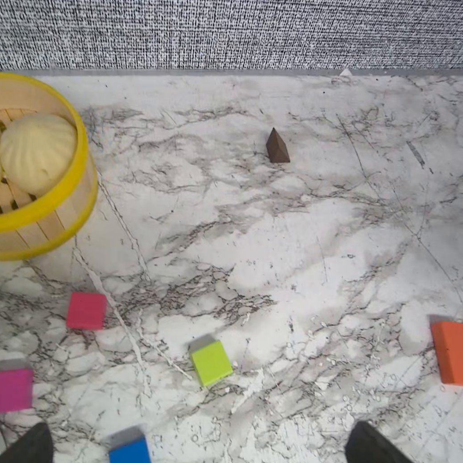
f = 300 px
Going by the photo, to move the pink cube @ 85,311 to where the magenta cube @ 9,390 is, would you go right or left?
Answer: Left.
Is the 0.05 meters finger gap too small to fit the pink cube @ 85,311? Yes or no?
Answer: No.
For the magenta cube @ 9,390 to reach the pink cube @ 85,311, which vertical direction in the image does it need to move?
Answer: Up.
